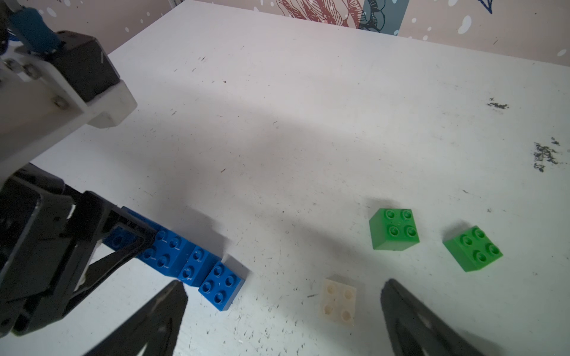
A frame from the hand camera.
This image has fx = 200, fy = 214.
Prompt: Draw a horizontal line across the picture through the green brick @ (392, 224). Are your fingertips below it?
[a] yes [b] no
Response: a

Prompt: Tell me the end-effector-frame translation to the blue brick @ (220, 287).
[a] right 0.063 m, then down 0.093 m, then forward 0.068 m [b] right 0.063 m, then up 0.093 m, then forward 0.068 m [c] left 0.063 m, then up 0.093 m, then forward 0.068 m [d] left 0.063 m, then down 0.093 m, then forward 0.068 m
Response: d

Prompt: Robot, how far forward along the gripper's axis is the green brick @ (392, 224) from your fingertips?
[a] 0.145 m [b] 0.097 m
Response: b

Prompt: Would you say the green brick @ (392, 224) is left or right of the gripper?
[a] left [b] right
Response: b

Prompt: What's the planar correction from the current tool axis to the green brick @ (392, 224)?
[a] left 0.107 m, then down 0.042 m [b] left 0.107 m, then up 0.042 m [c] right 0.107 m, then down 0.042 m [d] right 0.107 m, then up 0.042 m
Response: c

